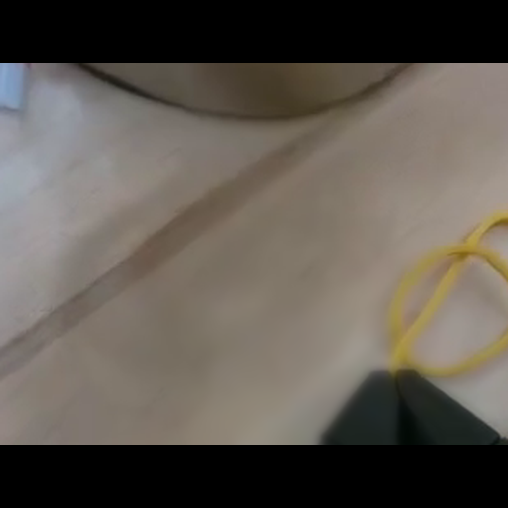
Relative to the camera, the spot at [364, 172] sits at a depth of 133 millimeters.
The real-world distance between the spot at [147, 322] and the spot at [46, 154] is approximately 49 millimeters.
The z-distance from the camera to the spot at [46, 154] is 141 millimeters.
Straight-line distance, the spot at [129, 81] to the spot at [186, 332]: 65 millimeters.
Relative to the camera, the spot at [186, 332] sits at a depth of 125 millimeters.
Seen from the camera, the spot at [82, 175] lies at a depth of 139 millimeters.
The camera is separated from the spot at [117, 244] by 132 millimeters.
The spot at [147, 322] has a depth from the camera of 126 millimeters.
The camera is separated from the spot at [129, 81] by 143 millimeters.
